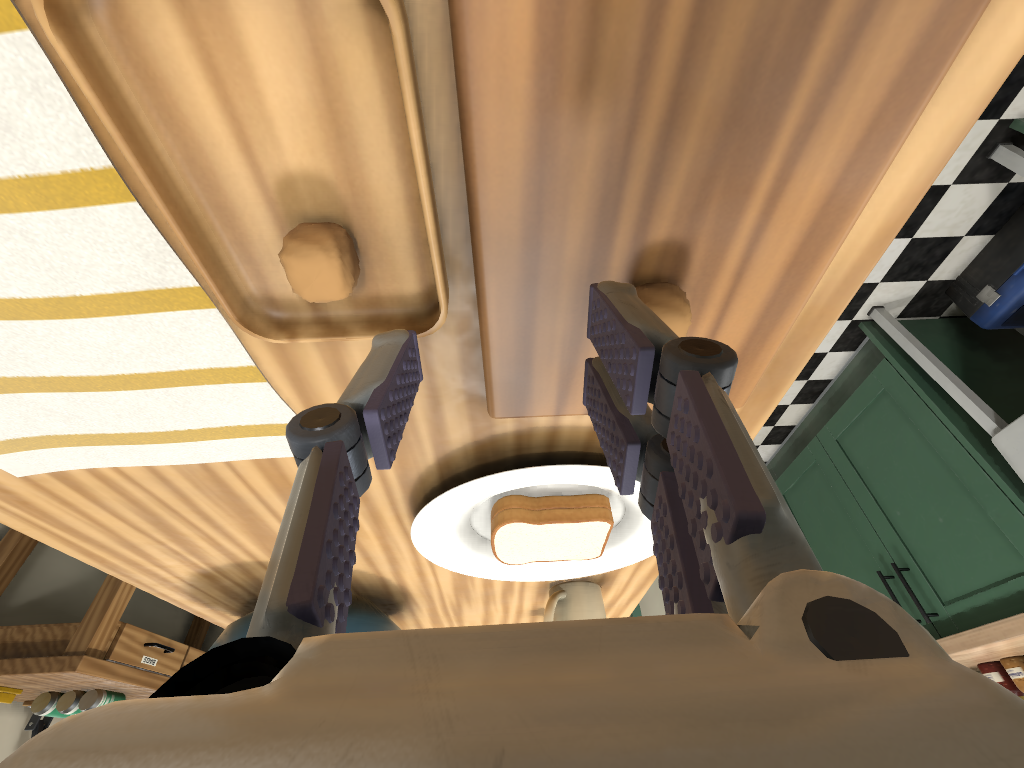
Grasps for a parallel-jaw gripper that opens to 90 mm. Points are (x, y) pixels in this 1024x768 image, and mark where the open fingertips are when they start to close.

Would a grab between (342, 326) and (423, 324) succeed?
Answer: No

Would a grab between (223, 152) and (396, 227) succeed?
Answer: No

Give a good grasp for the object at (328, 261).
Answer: [[272, 249], [382, 252]]

